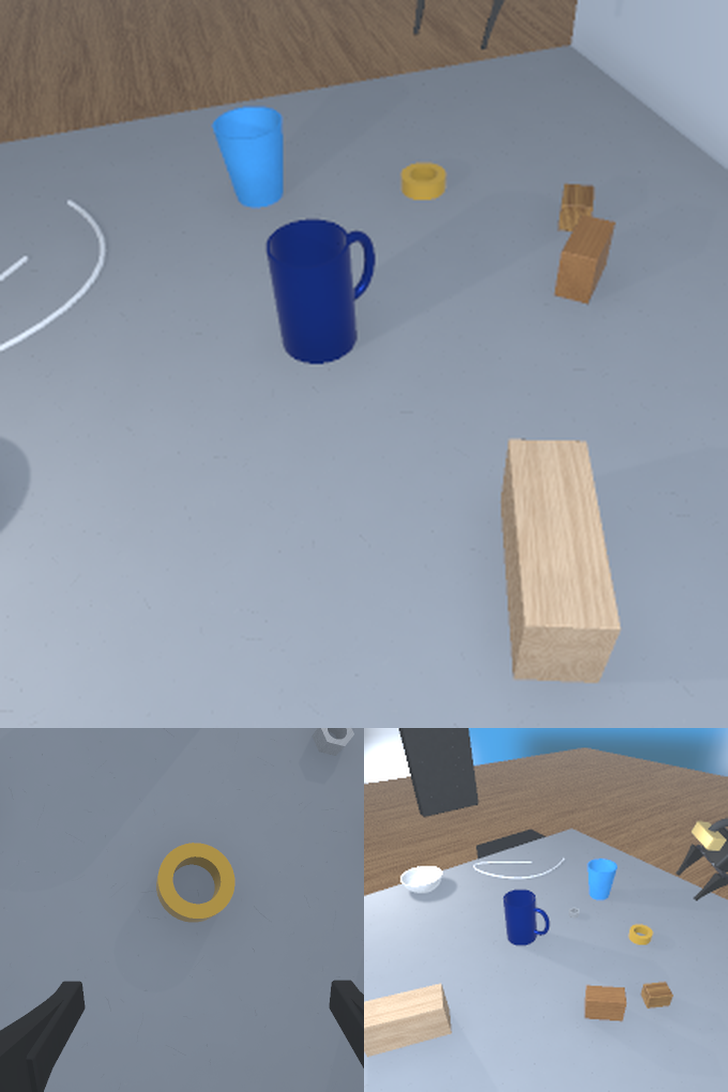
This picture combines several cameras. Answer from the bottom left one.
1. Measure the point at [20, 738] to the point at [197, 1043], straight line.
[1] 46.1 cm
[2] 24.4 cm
2
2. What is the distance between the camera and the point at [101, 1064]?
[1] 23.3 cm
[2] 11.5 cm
1
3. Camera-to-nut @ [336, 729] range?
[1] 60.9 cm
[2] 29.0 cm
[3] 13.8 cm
2
